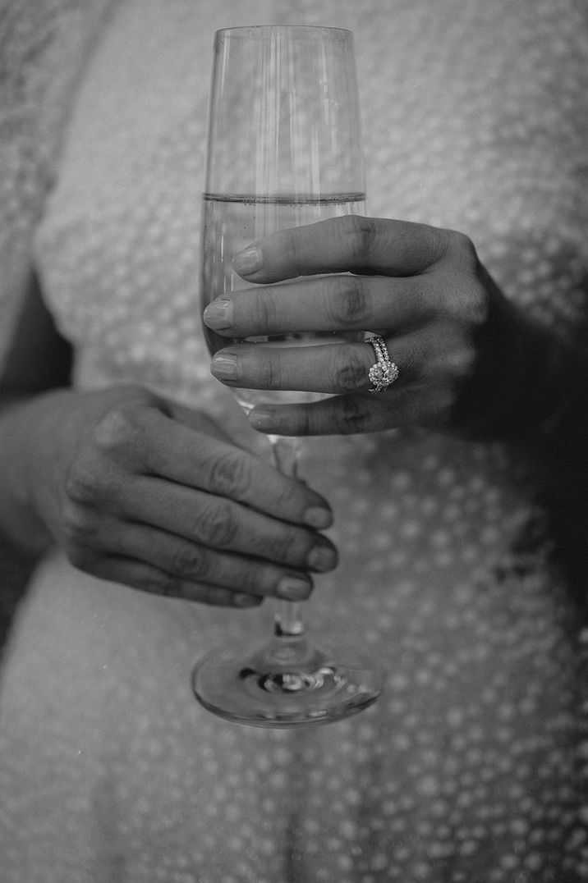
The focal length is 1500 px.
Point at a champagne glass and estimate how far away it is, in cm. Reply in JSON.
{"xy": [241, 206], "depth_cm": 45.6}
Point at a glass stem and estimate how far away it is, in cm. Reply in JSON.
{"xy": [288, 468], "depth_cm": 51.8}
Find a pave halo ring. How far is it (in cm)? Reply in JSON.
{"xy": [381, 366], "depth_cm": 44.4}
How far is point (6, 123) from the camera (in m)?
0.624
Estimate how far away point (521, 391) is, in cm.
53.3
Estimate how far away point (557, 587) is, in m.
0.571
